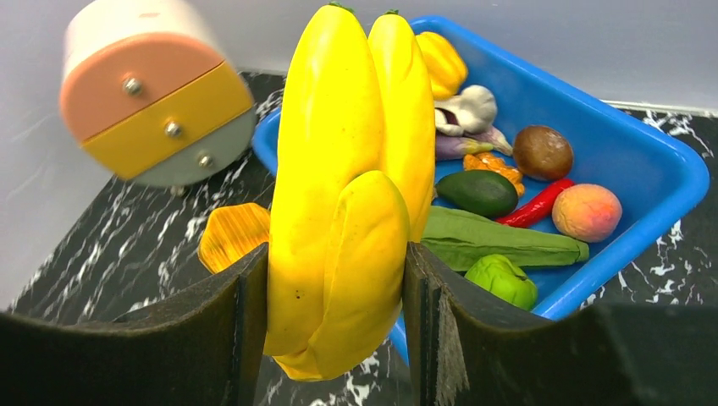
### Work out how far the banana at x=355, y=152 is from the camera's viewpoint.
approximately 11.2 cm

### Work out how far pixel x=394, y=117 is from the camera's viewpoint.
approximately 12.5 cm

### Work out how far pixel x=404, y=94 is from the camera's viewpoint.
approximately 12.6 cm

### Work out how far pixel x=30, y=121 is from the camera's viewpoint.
approximately 60.7 cm

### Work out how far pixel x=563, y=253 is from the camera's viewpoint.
approximately 38.4 cm

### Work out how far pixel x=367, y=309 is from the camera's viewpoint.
approximately 12.5 cm

